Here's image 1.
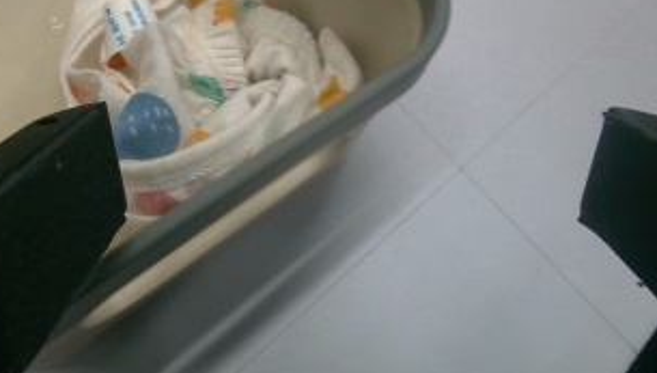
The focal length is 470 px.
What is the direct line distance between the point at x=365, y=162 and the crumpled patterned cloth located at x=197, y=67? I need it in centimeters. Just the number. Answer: 8.6
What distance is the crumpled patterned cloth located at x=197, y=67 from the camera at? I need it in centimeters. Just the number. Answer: 16.4
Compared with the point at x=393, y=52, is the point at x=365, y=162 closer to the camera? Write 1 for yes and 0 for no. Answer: 0
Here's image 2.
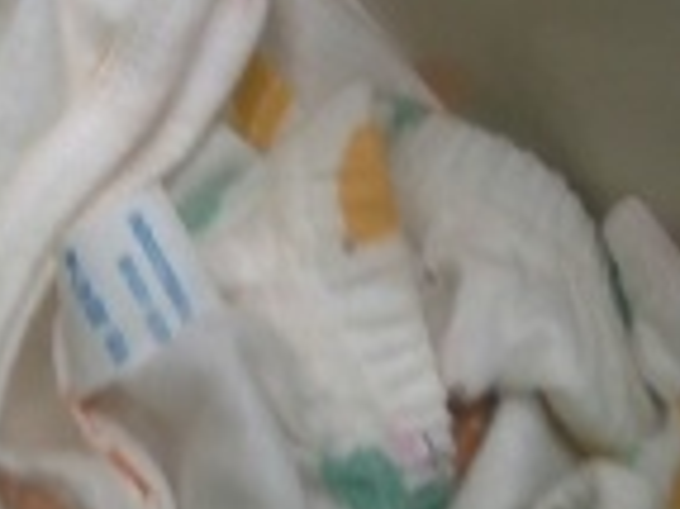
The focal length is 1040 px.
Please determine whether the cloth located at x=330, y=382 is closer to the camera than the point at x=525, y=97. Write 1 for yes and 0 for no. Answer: 1
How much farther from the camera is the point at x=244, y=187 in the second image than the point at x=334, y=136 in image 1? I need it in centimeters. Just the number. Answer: 3.1
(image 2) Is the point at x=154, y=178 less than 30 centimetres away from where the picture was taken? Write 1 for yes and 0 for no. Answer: 1
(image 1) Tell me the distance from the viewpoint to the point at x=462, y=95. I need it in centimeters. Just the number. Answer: 23.6
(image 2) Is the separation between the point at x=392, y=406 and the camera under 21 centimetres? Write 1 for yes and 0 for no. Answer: 1
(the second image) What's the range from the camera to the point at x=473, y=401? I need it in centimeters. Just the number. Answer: 14.5
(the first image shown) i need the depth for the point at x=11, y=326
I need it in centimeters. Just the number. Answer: 6.1
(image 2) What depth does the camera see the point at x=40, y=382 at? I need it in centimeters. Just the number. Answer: 13.5
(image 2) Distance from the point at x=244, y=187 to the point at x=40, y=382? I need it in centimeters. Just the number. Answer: 4.3
